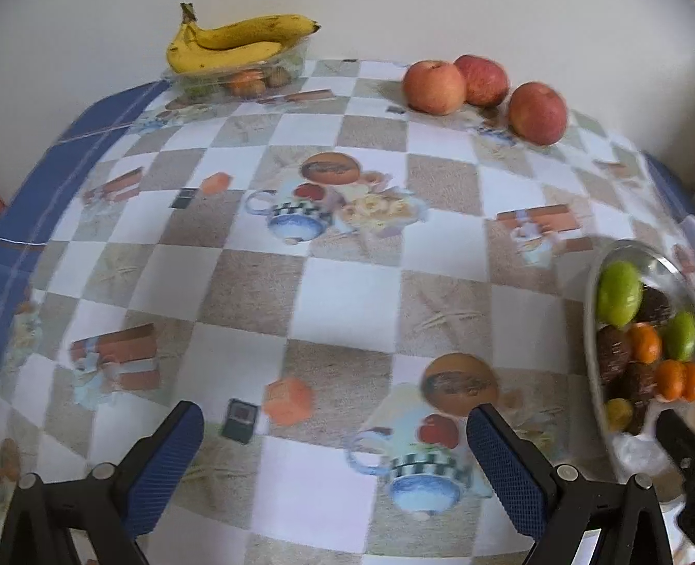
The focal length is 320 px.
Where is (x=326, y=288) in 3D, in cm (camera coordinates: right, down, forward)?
(-1.4, 0.4, 21.2)

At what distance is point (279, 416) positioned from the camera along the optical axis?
0.553 ft

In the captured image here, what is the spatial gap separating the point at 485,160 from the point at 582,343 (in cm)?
18.7

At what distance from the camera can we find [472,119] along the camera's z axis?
32.5 cm

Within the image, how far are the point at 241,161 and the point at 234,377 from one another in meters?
0.202

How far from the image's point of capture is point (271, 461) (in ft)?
0.508

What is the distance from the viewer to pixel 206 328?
19.6cm

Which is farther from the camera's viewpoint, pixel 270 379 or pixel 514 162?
pixel 514 162

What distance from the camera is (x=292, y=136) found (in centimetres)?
29.2

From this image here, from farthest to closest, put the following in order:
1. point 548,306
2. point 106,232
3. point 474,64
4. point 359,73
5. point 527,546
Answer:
1. point 359,73
2. point 474,64
3. point 106,232
4. point 548,306
5. point 527,546

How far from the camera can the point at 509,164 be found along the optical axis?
273mm

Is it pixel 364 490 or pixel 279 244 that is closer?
pixel 364 490

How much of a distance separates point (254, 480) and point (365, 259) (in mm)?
161

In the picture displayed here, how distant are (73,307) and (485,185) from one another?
15.05 inches

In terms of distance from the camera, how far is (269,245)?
0.230 meters

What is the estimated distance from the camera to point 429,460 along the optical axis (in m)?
0.156

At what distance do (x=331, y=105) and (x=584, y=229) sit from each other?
0.297m

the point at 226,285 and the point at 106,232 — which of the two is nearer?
the point at 226,285

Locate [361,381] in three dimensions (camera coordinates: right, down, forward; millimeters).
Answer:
(9, 58, 180)

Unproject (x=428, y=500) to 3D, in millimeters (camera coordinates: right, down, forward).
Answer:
(48, 121, 144)

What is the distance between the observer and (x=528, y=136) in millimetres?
298

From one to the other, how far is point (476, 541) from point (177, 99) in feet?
1.947

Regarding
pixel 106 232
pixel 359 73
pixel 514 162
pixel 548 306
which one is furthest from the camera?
pixel 359 73
